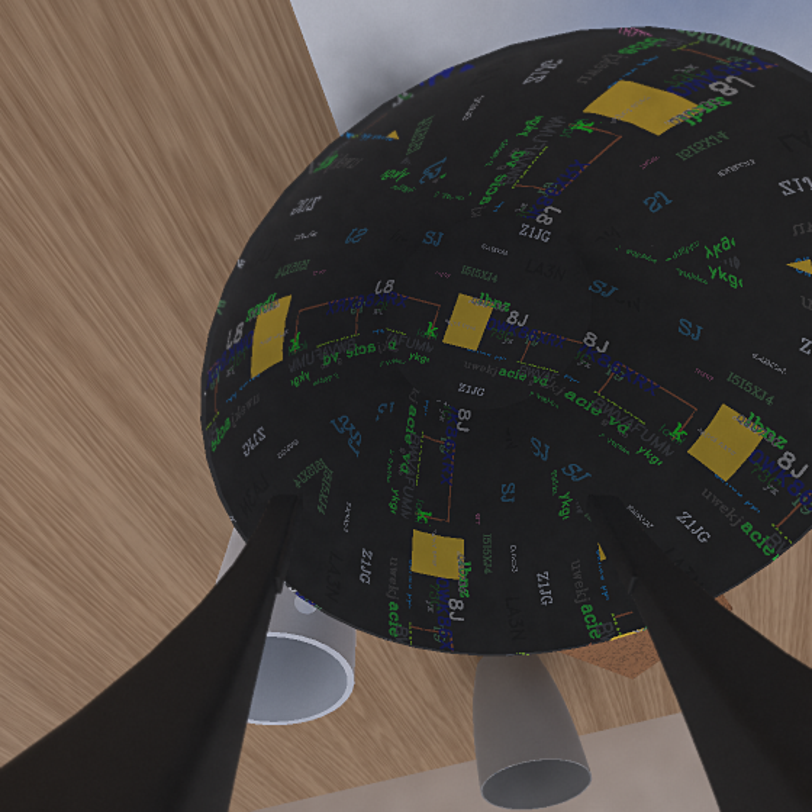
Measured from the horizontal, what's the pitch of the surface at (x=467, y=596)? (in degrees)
About 76 degrees
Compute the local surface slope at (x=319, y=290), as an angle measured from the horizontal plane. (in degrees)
About 57 degrees
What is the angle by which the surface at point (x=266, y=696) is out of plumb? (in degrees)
About 0 degrees
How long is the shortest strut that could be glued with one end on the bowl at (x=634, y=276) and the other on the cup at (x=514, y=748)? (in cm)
About 14.9cm
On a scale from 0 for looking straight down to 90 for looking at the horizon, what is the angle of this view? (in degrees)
About 32 degrees
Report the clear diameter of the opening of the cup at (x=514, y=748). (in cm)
About 6.5cm
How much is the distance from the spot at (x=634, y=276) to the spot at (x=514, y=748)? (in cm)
About 26.8cm
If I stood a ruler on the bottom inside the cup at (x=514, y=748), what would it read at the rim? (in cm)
About 6.9cm
